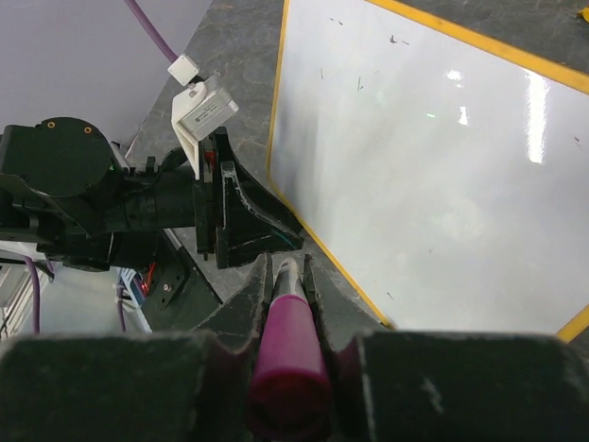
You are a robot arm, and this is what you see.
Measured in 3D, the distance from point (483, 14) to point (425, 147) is 209mm.
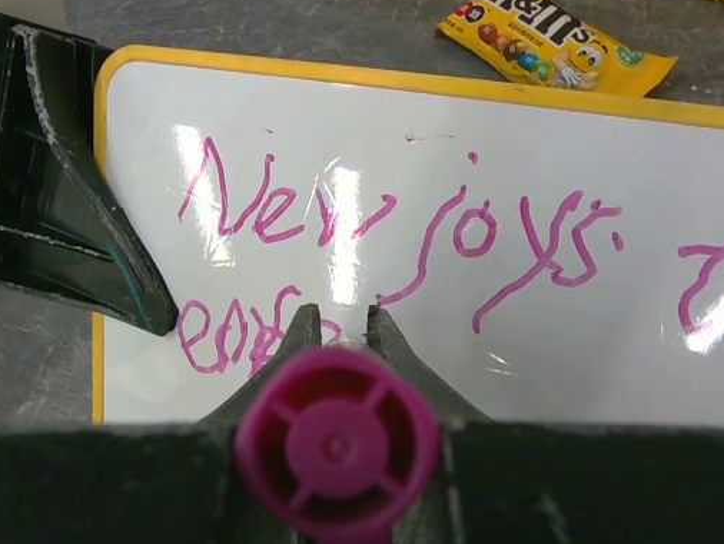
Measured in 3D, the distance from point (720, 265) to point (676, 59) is 196mm.
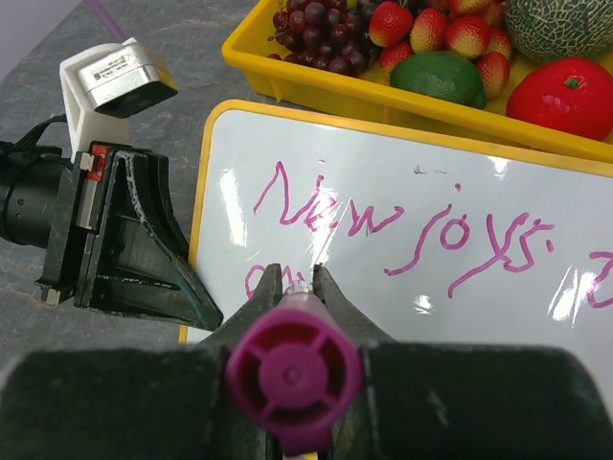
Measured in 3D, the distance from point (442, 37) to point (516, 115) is 105mm.
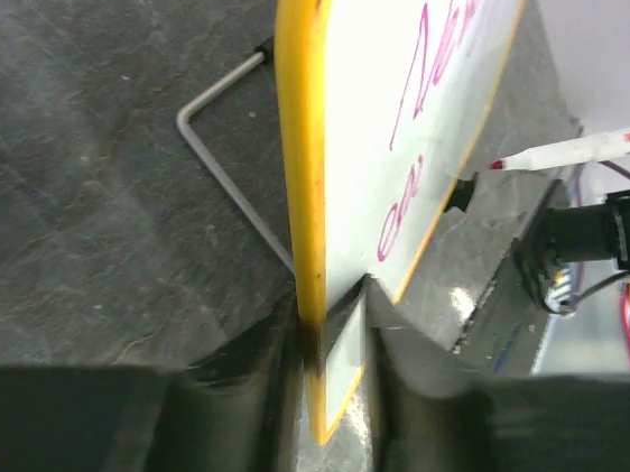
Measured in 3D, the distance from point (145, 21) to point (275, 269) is 126mm.
